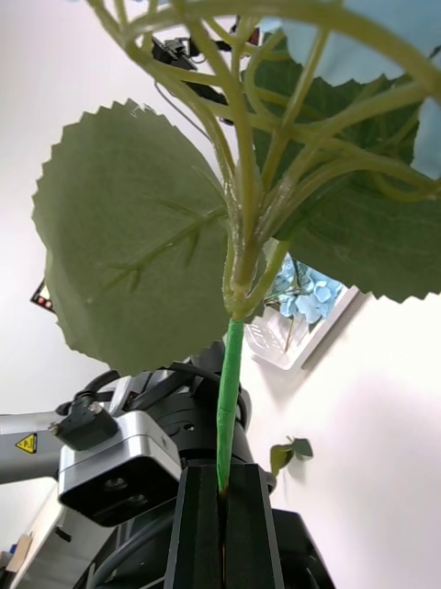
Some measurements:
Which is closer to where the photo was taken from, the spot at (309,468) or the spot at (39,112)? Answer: the spot at (309,468)
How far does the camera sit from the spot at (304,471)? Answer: 0.6 m
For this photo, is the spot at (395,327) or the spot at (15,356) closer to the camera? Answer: the spot at (395,327)
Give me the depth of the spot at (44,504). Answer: 3.0 m
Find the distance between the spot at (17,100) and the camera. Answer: 1.9 m
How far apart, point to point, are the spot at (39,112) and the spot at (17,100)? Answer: 0.1 m
